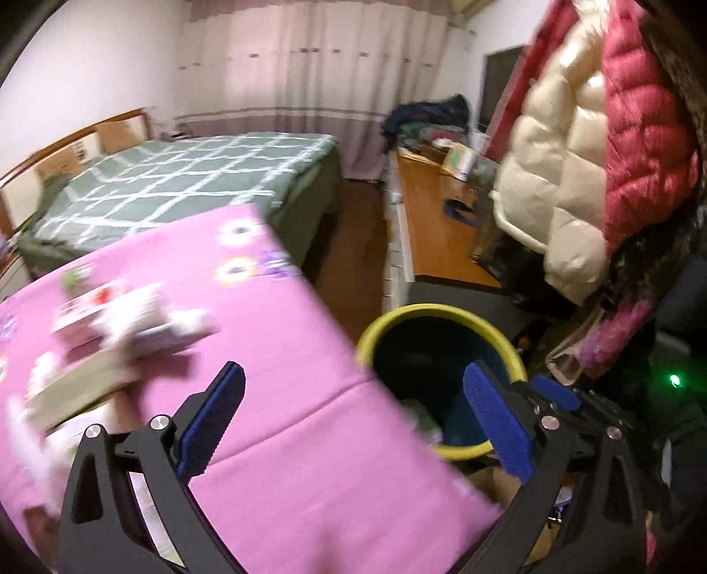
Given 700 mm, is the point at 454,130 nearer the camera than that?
No

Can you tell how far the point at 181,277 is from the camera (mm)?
I'd estimate 319 mm.

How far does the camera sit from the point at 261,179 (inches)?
Depth: 40.6 in.

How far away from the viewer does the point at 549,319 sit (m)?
Its depth is about 0.575 m.

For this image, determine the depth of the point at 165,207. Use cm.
Roughly 85.6 cm from the viewpoint.

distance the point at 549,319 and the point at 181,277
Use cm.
80.1 cm

